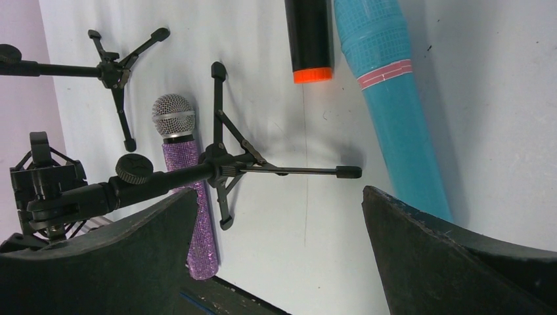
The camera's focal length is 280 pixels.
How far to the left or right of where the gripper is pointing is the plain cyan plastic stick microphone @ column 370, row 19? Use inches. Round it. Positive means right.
2
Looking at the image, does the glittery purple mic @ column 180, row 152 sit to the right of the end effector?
no
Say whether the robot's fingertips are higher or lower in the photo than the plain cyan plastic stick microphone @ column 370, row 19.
lower
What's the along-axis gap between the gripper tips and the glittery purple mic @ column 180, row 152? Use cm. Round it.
14
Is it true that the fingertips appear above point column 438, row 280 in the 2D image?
yes
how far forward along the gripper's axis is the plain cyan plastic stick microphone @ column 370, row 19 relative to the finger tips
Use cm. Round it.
10
